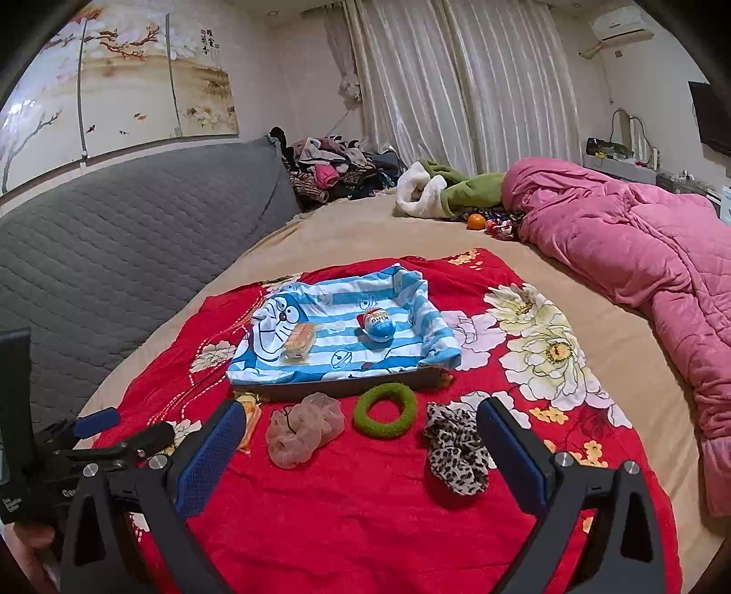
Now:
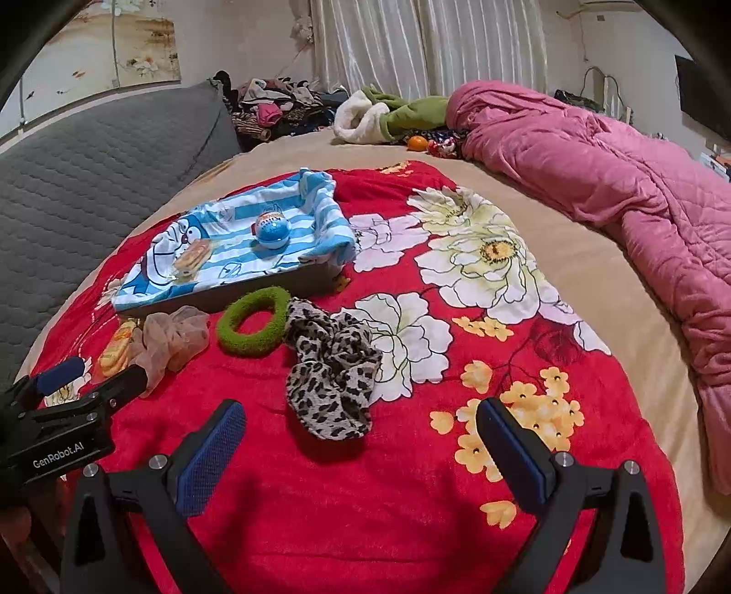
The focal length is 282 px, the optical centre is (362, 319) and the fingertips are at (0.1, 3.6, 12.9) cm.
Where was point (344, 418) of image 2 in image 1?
[475, 481]
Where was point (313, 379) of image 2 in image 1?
[454, 459]
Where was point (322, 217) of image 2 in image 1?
[426, 321]
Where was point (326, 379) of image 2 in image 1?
[460, 458]
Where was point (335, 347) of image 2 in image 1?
[462, 436]
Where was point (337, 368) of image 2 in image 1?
[465, 450]
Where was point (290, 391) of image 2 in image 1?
[436, 467]
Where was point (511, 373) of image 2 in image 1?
[566, 447]
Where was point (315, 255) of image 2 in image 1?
[434, 362]
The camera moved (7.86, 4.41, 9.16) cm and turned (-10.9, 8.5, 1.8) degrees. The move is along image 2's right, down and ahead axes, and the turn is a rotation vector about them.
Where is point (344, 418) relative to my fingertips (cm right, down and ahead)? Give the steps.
Match in image 1: (475, 481)
Lens distortion: too large to triangulate
Depth by eye ≈ 14.3 cm
Right of the camera ≈ -1.0 cm
Down from the camera ≈ 5.3 cm
From the fingertips = (right, down, depth) - fingertips = (-1.0, 5.3, 14.3) - (0.1, 3.6, 12.9) = (-1.1, 1.7, 1.4) cm
Between the fingers? no
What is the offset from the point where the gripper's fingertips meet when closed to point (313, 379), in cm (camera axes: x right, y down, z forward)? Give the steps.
Match in image 1: (454, 459)
Lens distortion: too large to triangulate
Depth by eye ≈ 15.5 cm
Right of the camera = (x - centre x) * depth / focal length = (313 - 362) * 15.5 / 282 = -2.7 cm
Down from the camera = (y - centre y) * depth / focal length = (379 - 319) * 15.5 / 282 = 3.3 cm
From the fingertips = (right, down, depth) - fingertips = (-2.7, 3.3, 15.5) - (0.1, 3.6, 12.9) = (-2.8, -0.3, 2.6) cm
Between the fingers? no
